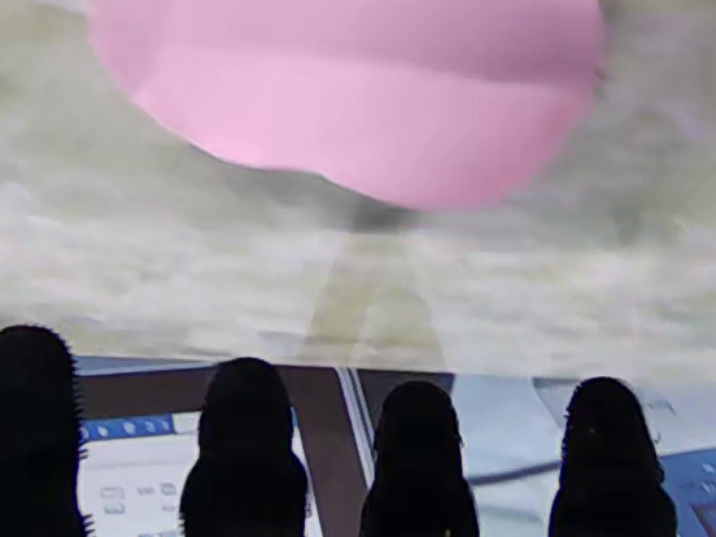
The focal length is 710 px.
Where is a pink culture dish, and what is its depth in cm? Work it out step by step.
Location: (353, 36)
Endpoints: (90, 29), (600, 69)
Size in pixels = sqrt((600 - 90)^2 + (69 - 29)^2) = 512 px
Physical size: about 9.4 cm
Distance = focal length * physical size / size in pixels = 710 * 9.4 / 512 = 13.0 cm
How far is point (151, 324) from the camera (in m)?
0.349
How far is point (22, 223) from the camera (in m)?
0.231
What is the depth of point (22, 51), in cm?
14.0
